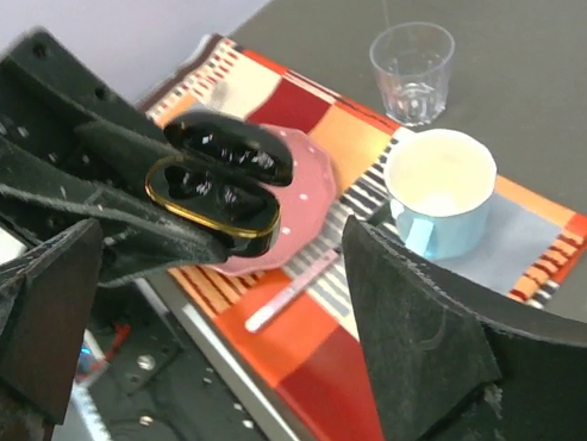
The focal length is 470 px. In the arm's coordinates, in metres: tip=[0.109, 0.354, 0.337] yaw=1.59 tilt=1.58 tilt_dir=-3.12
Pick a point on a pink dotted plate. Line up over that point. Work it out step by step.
Pink dotted plate: pixel (307, 199)
Where the gripper would land: (356, 431)
Gap right in the image ≈ -0.014 m
Gap up in the image ≈ 0.225 m
Image right, in the arm's axes = (cos(yaw), sin(yaw)) = (cos(1.59), sin(1.59)) = (-0.019, 1.000)
Image up, in the arm's axes = (-sin(yaw), cos(yaw)) = (-1.000, -0.019)
Move = gap right × image right + gap up × image up = -0.014 × (-0.019, 1.000) + 0.225 × (-1.000, -0.019) = (-0.225, -0.018) m
Goal = tip + move = (0.109, 0.354) + (-0.225, -0.018) = (-0.116, 0.336) m
Distance to move = √((-0.225)² + (-0.018)²) = 0.226 m
Lined up before the move (within 0.02 m)? 0.226 ≥ 0.02, so no
